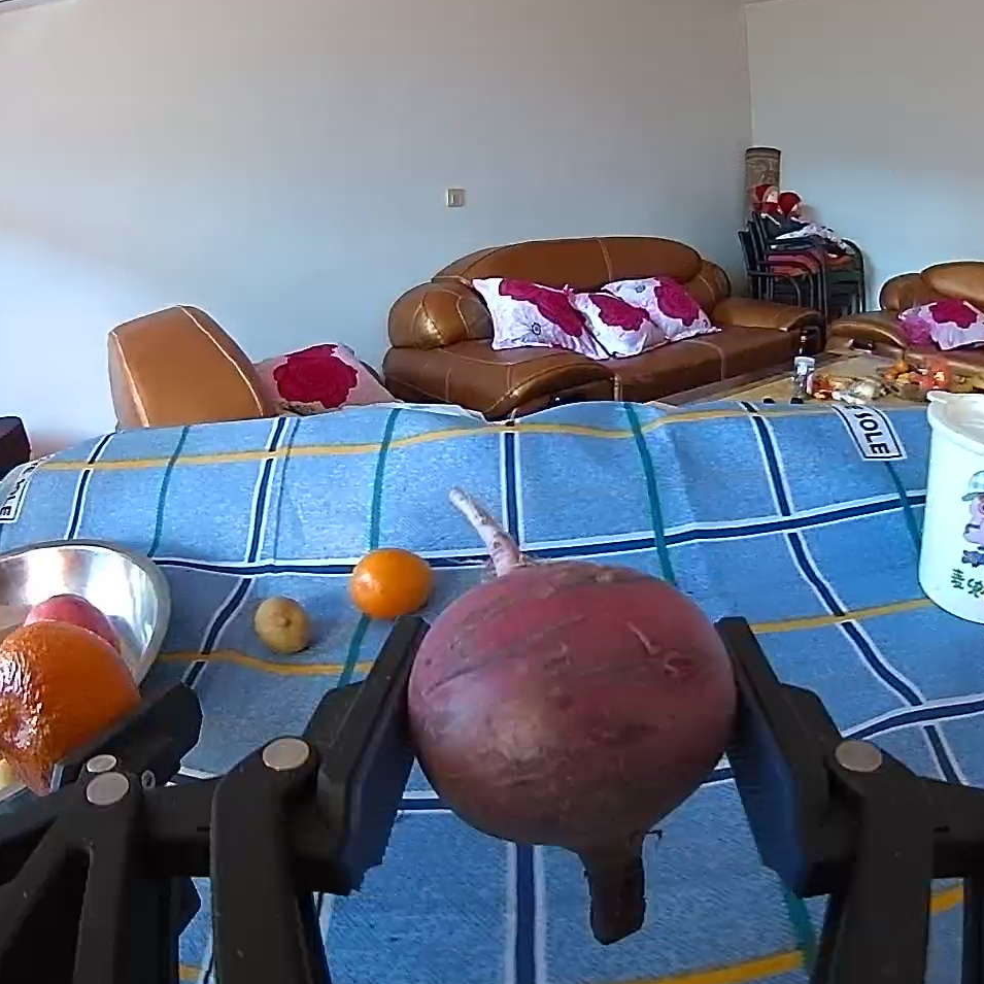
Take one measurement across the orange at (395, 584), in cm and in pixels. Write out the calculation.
Physical size: about 4.1 cm
Opposite edges: (349, 584), (432, 584)
Apparent size = 432 - 349 = 83 px
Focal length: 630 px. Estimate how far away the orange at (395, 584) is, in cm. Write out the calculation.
Distance from the camera = focal length * physical size / apparent size = 630 * 4.1 / 83 = 31.1 cm
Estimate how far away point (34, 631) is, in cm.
11.4
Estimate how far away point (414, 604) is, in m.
0.30
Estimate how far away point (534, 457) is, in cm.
36.5
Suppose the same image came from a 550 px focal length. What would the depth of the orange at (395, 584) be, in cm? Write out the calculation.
Distance from the camera = focal length * physical size / apparent size = 550 * 4.1 / 83 = 27.2 cm
